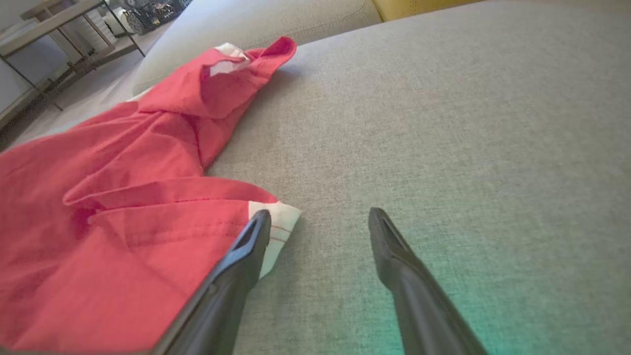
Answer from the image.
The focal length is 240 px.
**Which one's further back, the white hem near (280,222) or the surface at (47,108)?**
The surface at (47,108)

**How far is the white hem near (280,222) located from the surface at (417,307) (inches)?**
2.8 inches

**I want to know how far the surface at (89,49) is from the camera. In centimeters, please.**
235.9 centimeters

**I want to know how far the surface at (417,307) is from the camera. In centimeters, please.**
6.6 centimeters

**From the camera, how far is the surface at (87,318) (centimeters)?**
10.7 centimeters

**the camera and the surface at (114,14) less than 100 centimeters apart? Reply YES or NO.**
NO

